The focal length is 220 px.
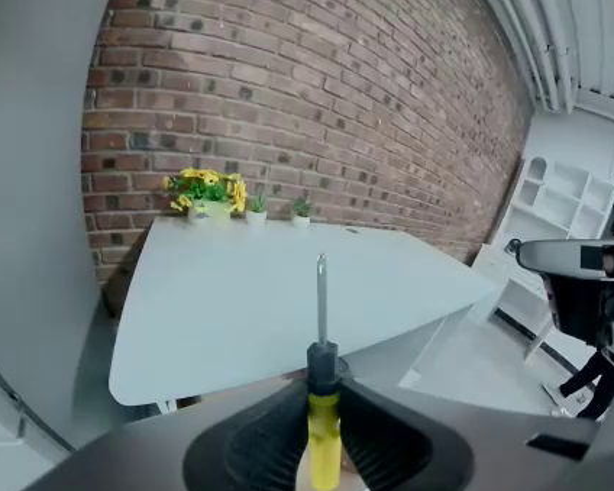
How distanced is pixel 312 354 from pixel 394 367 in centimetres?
92.9

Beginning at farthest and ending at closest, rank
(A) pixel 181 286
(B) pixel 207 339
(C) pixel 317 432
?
(A) pixel 181 286, (B) pixel 207 339, (C) pixel 317 432

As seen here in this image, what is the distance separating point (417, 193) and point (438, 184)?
0.20 m

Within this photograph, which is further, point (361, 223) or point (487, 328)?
point (487, 328)

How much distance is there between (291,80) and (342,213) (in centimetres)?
54.6

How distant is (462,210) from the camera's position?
1.51 meters

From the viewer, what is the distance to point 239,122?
61.3cm

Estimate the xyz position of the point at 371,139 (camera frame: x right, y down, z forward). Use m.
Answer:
(0.261, -0.444, 0.854)

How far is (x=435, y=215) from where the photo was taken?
52.11 inches

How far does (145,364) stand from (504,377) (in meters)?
2.06

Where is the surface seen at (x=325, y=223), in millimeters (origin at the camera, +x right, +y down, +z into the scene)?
(76, -93, 922)

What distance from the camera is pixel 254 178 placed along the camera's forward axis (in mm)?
707

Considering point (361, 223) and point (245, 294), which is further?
point (361, 223)

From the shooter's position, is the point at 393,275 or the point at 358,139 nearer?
the point at 393,275

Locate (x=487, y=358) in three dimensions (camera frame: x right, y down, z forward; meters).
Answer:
(1.440, 0.861, 1.270)

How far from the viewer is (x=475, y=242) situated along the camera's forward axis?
6.410 ft

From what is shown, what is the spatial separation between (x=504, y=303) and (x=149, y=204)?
3126mm

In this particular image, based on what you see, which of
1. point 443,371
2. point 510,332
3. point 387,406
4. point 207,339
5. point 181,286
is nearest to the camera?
point 387,406

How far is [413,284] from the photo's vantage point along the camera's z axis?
1.797 feet

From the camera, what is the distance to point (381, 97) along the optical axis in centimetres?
78.8

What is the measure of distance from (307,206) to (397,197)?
0.57 m

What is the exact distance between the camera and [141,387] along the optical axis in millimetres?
162

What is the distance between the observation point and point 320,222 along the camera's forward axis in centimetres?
91.4
